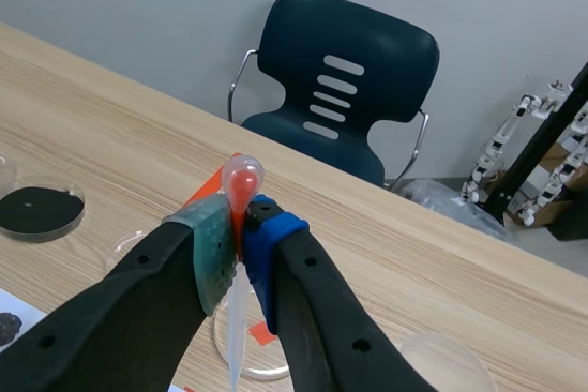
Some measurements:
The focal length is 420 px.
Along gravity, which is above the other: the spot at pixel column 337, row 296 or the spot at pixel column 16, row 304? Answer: The spot at pixel column 337, row 296.
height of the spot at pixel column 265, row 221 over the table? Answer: 10.9 inches.
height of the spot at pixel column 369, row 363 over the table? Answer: 11.6 inches.
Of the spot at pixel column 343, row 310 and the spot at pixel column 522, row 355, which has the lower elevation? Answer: The spot at pixel column 522, row 355.
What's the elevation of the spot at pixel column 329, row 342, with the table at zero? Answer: 11.5 inches.
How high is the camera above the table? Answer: 13.7 inches.
